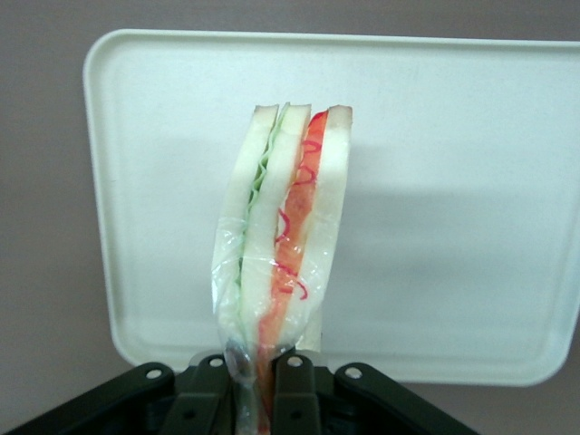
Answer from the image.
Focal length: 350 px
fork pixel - No fork in this image.
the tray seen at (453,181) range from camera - 26.8 cm.
